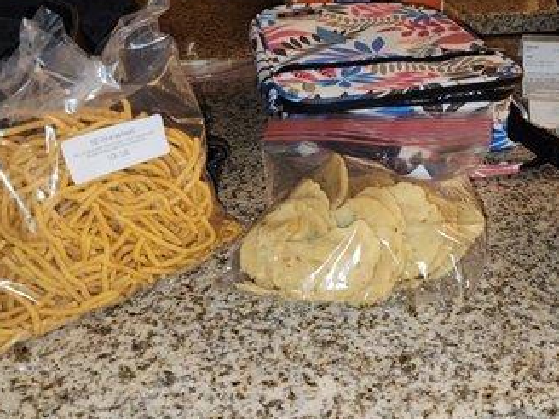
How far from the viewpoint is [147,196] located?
22.4 inches

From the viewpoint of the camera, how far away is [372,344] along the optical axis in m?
0.52

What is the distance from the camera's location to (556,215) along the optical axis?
0.66m

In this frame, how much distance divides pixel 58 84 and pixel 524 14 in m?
0.81

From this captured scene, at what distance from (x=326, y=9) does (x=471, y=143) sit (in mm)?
280

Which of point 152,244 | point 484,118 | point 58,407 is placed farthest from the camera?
point 484,118

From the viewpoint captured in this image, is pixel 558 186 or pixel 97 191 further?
pixel 558 186

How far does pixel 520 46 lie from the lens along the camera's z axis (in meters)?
0.95

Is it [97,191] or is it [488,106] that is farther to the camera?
[488,106]

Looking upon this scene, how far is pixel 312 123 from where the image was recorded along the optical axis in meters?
0.69

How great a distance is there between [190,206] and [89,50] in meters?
0.28

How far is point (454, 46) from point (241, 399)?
0.44 meters

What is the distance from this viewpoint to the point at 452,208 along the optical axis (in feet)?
1.98

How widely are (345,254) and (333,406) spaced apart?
12 centimetres

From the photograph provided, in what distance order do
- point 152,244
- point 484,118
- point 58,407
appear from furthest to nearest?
point 484,118, point 152,244, point 58,407

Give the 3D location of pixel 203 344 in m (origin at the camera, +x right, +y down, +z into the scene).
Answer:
(-0.06, 0.10, 0.53)

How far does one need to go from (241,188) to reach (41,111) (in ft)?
0.75

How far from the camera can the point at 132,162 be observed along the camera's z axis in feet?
1.83

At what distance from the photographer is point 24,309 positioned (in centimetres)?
54

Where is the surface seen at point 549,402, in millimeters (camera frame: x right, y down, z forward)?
(187, 134, 464)

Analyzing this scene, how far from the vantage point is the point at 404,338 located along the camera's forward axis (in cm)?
52

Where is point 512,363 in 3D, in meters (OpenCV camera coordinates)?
(0.17, 0.11, 0.49)

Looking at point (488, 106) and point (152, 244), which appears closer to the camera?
point (152, 244)
